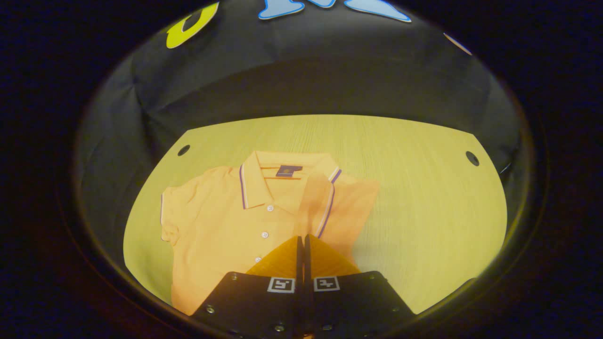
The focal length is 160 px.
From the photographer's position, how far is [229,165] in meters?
0.301

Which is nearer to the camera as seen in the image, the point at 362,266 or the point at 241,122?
the point at 362,266

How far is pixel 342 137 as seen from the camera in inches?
12.50

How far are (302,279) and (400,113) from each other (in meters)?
0.464

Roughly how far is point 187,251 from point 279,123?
0.402 m

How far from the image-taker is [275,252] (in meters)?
0.106

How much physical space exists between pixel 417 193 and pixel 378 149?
129 mm

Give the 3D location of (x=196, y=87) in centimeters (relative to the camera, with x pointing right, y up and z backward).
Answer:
(-37.5, 34.5, -34.9)

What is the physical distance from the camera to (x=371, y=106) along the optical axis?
1.119 feet

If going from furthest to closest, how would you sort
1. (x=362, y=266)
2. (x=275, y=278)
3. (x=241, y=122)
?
1. (x=241, y=122)
2. (x=362, y=266)
3. (x=275, y=278)

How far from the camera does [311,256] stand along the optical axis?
100mm

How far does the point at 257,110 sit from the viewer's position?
42.0cm

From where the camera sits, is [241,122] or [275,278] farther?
[241,122]

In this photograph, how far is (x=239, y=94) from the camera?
374 millimetres

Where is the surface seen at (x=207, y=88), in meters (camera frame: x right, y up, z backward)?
(-0.316, 0.322, -0.357)

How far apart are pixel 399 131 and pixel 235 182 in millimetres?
390

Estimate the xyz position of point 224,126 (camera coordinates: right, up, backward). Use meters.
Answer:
(-0.261, 0.178, -0.441)

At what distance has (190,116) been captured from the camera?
18.18 inches

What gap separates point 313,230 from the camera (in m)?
0.183

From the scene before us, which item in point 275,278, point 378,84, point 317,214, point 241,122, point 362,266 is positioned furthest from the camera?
point 241,122

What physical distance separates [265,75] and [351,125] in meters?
0.277

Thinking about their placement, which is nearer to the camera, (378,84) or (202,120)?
(378,84)

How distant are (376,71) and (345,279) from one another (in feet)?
1.393
